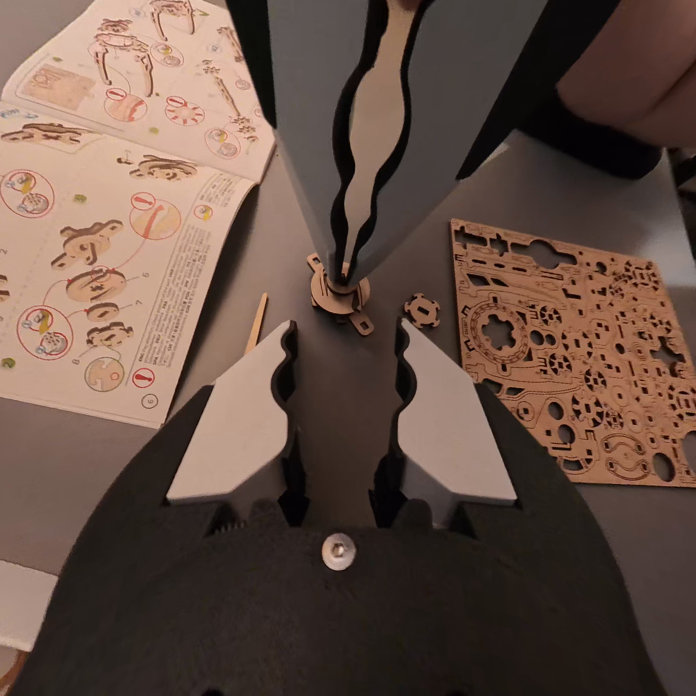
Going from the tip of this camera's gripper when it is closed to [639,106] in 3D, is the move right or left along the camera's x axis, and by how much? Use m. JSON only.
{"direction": "right", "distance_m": 0.233}

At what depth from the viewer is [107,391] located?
0.13m

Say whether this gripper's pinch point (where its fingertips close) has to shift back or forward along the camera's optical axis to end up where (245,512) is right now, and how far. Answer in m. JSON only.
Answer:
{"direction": "back", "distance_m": 0.086}

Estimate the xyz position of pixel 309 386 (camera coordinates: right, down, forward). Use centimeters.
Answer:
(-2.0, 2.0, 14.8)

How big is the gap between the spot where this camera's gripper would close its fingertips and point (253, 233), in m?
0.08

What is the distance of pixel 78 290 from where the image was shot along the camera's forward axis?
5.10 inches

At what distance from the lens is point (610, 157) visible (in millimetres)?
258

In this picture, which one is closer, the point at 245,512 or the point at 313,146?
the point at 245,512

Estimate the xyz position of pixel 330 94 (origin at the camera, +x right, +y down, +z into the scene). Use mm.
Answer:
(-5, -70, 81)

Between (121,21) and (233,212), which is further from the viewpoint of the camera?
(121,21)

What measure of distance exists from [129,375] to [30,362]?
1.49 inches

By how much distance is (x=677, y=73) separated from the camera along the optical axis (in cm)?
21.2

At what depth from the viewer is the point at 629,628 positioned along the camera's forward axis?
0.147ft

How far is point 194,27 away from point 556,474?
1.102ft

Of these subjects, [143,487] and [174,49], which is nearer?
[143,487]

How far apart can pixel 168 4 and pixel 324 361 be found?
0.29m

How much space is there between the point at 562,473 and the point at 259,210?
0.610 feet

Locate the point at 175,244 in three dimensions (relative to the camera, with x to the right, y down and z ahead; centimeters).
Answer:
(-8.3, -5.0, 14.0)

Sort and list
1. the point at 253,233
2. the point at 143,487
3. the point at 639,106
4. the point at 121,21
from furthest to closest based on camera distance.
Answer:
the point at 639,106 > the point at 121,21 > the point at 253,233 > the point at 143,487

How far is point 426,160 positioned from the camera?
8.8 cm

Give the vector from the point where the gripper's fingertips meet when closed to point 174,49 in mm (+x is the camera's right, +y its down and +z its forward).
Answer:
(-117, -189, 46)

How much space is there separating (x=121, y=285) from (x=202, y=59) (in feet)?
0.60

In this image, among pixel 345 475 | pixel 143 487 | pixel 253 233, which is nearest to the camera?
pixel 143 487

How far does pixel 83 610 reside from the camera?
4.7 cm

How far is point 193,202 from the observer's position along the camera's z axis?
147mm

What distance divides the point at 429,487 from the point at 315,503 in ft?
0.28

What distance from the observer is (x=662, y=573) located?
0.15 meters
